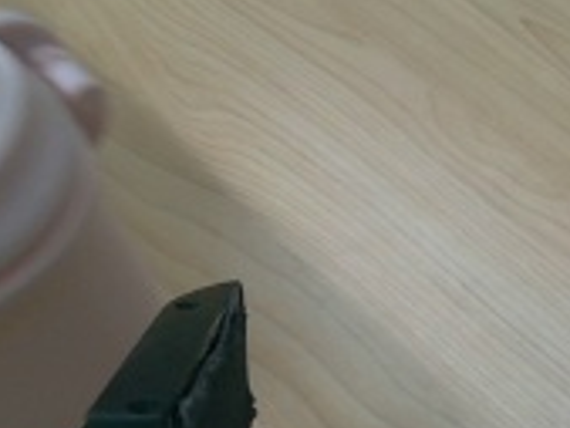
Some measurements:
depth order the surface at (453,75) vs the surface at (1,304) - farther = the surface at (453,75)
straight-line distance the surface at (1,304) to the surface at (440,21) = 26.3 cm
distance from camera to the surface at (440,21) = 34.1 cm
